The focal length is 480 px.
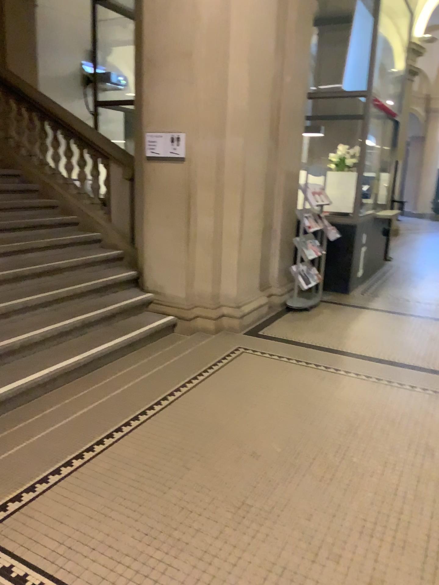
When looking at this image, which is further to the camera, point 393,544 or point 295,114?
point 295,114

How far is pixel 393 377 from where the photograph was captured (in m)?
3.78

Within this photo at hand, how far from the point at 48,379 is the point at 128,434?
2.81 ft

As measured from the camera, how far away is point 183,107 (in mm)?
4270

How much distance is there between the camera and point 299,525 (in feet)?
6.94

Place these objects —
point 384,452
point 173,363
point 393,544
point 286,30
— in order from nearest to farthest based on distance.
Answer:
point 393,544 → point 384,452 → point 173,363 → point 286,30

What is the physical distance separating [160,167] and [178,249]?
0.77 metres

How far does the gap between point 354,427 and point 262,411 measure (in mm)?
576

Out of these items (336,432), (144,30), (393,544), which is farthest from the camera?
(144,30)

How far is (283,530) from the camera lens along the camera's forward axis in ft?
6.84

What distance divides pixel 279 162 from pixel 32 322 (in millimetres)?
2809

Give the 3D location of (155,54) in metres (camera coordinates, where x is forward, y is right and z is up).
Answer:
(4.21, -0.55, 2.03)

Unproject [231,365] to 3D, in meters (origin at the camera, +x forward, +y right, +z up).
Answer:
(3.86, 0.10, -0.64)

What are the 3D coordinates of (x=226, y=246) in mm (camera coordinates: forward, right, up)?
(4582, 74, 375)

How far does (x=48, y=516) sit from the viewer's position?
2.09 metres

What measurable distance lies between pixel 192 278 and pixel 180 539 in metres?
2.86

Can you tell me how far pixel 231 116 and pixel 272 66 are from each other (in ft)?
2.37

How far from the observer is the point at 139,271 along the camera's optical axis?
4832mm

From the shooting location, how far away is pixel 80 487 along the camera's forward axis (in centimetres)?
229

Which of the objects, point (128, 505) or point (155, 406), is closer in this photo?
point (128, 505)

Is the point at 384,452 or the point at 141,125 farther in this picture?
the point at 141,125

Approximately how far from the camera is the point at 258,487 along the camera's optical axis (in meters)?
2.37

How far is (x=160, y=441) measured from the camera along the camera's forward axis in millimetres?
2715
